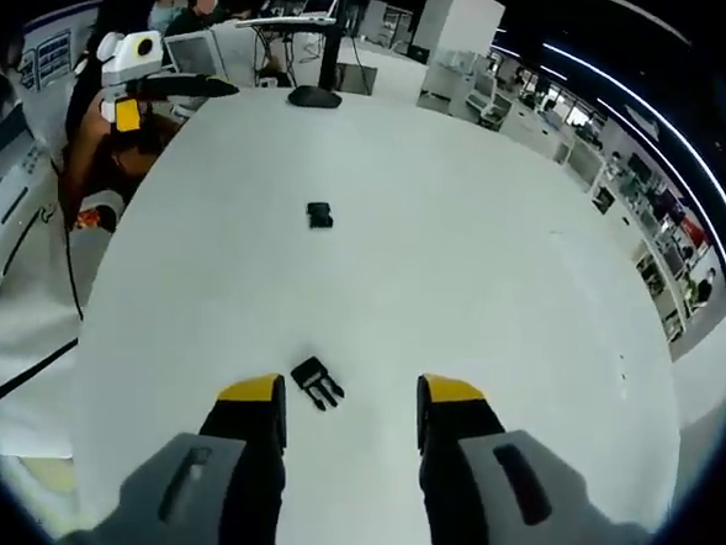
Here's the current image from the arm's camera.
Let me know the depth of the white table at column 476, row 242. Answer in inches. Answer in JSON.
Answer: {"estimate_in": 10.8}
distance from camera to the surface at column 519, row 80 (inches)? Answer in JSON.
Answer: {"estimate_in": 129.9}
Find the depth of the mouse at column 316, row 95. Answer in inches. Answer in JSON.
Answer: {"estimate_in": 15.8}
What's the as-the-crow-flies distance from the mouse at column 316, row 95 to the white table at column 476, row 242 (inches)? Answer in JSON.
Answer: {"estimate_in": 15.3}
